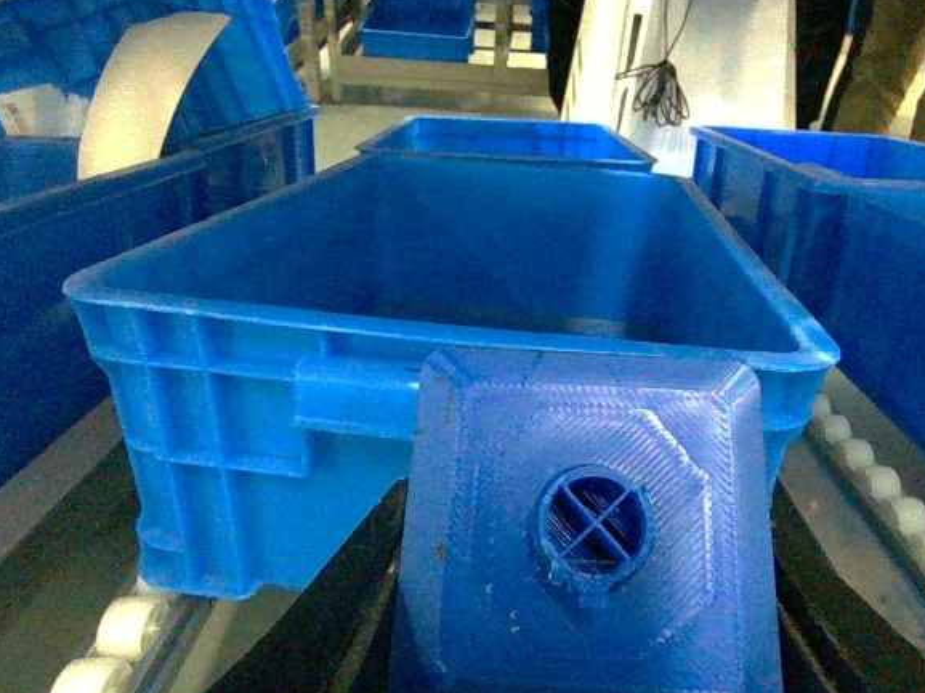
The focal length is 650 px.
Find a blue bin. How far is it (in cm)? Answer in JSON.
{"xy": [279, 326], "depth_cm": 25.0}
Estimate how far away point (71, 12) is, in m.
0.606
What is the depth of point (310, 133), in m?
0.985
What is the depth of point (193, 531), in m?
0.305
